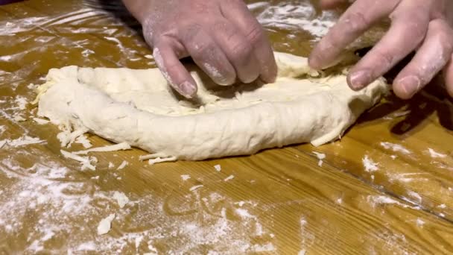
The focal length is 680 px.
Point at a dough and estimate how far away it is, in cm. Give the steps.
Location: (208, 112)
Endpoints: (41, 106), (369, 106)
Size in the image = 369 − 41 = 328 px
Physical size ≈ 27.0 cm
Distance = focal length × physical size / size in the image = 680 × 27.0 / 328 = 56.0 cm
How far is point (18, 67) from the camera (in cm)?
67.4
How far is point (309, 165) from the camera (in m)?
0.539
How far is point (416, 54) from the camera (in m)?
0.539
